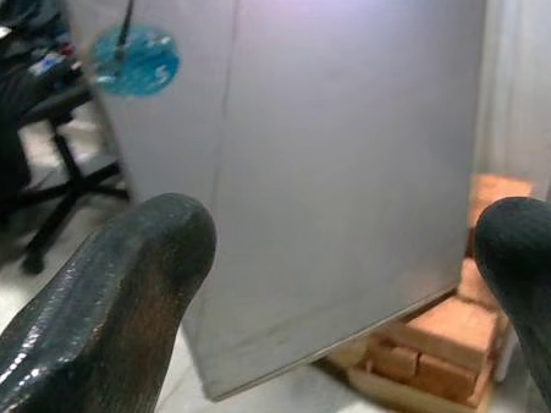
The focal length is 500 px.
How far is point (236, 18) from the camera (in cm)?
45.7
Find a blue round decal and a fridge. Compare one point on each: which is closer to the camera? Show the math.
Blue round decal: pixel (137, 69), depth ≈ 43.2 cm
Fridge: pixel (279, 49), depth ≈ 49.4 cm
Comparison: 43.2 < 49.4
Closer to the camera: blue round decal
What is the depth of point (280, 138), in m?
0.542
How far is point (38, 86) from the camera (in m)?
1.092
